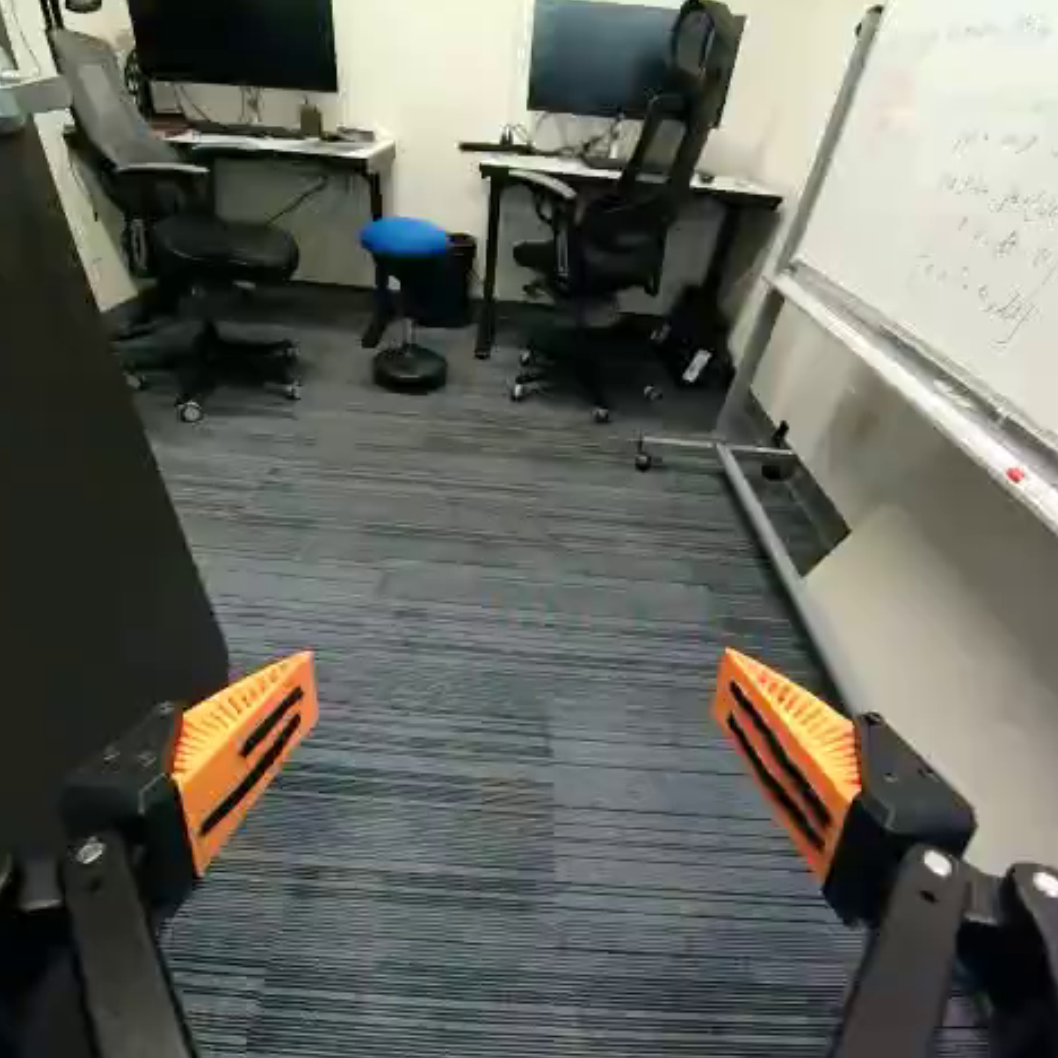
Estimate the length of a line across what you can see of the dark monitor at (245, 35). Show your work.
Actual size ≈ 79.6 cm
Endpoints: (136, 35), (333, 35)
Apparent size = 333 - 136 = 197 px
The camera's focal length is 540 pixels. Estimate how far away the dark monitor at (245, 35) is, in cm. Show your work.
Depth = focal length × actual size / apparent size = 540 × 79.6 / 197 = 218.2 cm
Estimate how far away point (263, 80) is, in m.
2.23
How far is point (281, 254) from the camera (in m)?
1.81
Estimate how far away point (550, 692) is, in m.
1.20
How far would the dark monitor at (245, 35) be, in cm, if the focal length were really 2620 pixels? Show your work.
Depth = focal length × actual size / apparent size = 2620 × 79.6 / 197 = 1058.6 cm
